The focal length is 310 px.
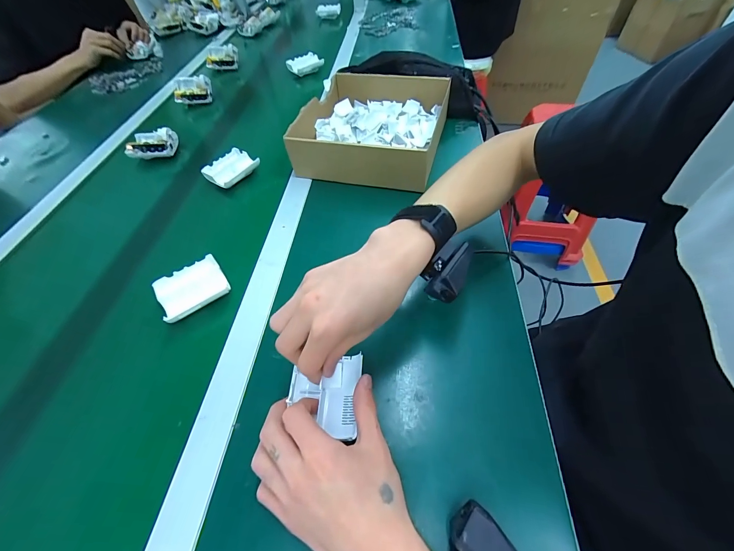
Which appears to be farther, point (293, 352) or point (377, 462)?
point (293, 352)

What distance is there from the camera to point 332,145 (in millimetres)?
456

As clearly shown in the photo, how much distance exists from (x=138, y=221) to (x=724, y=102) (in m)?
0.79

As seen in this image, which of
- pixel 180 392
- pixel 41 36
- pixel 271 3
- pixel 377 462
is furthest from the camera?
pixel 271 3

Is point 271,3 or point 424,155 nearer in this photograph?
point 424,155

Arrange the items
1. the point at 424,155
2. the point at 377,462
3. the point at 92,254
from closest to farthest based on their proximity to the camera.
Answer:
the point at 377,462
the point at 424,155
the point at 92,254

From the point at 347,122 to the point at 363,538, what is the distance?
0.58m

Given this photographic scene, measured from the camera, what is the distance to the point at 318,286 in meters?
0.26

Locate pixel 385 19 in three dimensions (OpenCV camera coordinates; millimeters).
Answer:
(57, -777, 940)

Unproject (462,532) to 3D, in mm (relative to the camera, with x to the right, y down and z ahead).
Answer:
(66, 177, 214)

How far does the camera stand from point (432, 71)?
1.874 feet

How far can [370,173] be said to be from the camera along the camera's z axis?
0.48m

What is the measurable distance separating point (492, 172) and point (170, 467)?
0.47 m

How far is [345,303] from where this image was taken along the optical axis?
0.24 metres

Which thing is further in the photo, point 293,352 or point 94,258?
point 94,258

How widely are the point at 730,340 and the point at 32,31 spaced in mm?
1547

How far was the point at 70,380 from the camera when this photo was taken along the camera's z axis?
49.2cm

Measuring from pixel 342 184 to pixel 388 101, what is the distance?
214 mm

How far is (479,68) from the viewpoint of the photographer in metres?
1.36

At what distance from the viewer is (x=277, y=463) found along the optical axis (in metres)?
0.24

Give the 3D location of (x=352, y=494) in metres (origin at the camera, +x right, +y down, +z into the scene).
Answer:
(-0.010, 0.152, 0.214)

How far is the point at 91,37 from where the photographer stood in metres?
0.84

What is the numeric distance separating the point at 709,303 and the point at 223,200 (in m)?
0.61
